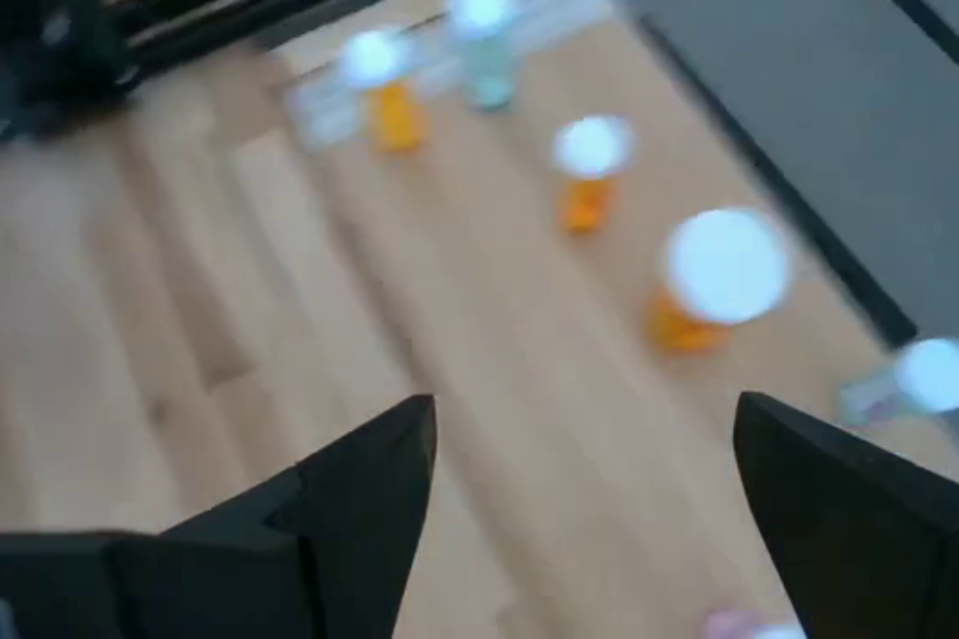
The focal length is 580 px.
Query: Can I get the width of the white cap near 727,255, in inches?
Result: 1.8 in
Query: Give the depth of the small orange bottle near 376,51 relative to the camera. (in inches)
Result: 10.0 in
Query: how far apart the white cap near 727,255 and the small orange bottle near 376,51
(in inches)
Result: 6.9 in
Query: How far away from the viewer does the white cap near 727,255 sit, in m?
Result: 0.221 m
